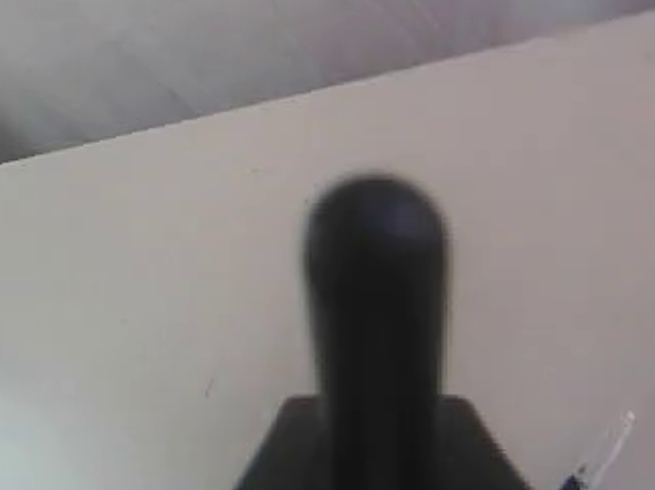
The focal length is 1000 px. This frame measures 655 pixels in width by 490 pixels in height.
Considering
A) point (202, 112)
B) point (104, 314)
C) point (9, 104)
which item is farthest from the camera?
point (9, 104)

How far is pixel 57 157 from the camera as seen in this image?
1.079 meters

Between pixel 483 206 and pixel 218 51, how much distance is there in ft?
1.653

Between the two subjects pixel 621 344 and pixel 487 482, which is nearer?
pixel 487 482

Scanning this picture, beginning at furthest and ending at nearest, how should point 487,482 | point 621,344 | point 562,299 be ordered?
point 562,299, point 621,344, point 487,482

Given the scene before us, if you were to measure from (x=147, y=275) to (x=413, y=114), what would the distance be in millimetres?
258

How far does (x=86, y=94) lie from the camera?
1231mm

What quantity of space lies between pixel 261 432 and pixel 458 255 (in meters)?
0.158

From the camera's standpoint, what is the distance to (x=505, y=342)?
1.705ft

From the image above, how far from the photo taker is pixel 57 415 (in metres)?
0.765

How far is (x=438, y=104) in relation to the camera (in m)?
0.686

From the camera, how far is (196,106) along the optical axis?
114.1cm

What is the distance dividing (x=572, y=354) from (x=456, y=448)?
401 millimetres

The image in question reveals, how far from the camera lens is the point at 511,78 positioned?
64.9 cm

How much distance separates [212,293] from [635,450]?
380 millimetres

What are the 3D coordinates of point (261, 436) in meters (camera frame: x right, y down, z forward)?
(-0.039, 0.113, 0.600)

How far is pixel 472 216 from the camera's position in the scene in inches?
23.40

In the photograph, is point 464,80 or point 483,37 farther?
point 483,37

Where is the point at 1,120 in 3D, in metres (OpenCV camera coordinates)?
(-0.456, -0.174, 1.418)

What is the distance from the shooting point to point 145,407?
69.7 cm

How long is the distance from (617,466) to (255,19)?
63.7 cm

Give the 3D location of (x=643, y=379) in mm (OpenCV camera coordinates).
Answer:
(143, 61, 453)

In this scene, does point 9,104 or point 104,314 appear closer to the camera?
point 104,314
